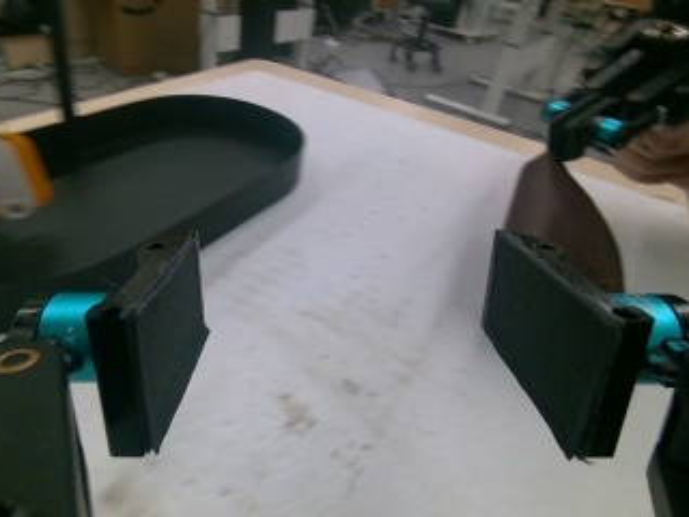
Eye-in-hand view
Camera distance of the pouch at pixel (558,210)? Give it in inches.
10.7 inches
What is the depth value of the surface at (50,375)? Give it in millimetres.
60 millimetres
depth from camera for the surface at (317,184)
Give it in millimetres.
377 millimetres
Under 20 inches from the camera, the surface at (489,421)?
Yes
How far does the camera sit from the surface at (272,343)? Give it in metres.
0.232 metres
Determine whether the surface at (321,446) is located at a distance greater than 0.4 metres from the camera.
No
